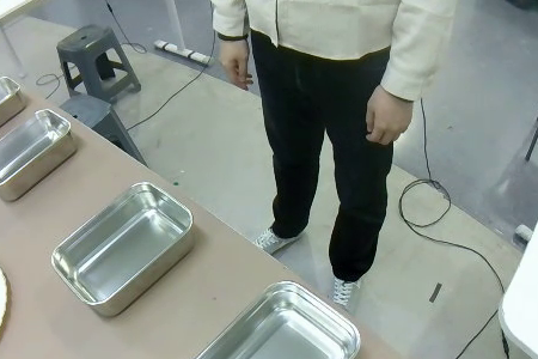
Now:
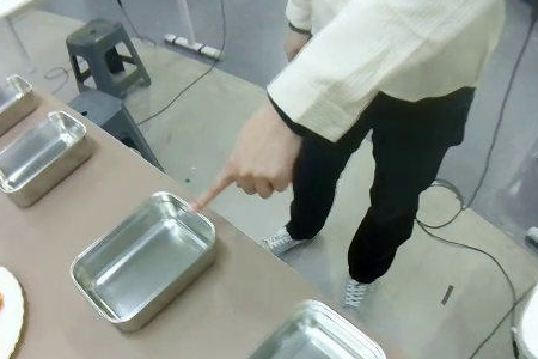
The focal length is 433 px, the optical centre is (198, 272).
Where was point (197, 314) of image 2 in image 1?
[175, 298]
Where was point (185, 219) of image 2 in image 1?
[165, 209]
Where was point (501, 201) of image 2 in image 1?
[489, 200]
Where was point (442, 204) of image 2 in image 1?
[430, 203]
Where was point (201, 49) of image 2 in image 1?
[191, 55]
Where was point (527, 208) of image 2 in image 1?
[515, 207]
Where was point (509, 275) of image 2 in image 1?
[499, 273]
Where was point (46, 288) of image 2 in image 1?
[29, 277]
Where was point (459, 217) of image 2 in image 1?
[447, 216]
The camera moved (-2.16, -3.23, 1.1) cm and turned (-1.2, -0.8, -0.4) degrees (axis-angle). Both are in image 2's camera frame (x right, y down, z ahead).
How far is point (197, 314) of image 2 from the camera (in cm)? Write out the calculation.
Match in image 1: (175, 298)
Lens distortion: small
With the camera's turn undone = (175, 298) rotated by (1.2, 0.8, 0.4) degrees = (181, 289)
Shift in y = 289 - 314 = -25 px
Pixels from centre = 289 - 272 = 17 px
Depth = (focal length * move down - pixels from centre * move ahead) / shift = (433 * (-3.23) - 17 * 1.1) / (-25) = (-1398.59 - 18.7) / (-25) = -1417.29 / (-25) = 56.7 cm
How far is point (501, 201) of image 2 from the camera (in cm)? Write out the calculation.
Match in image 1: (489, 200)
Lens distortion: too large to triangulate
Estimated depth ≈ 151.7 cm
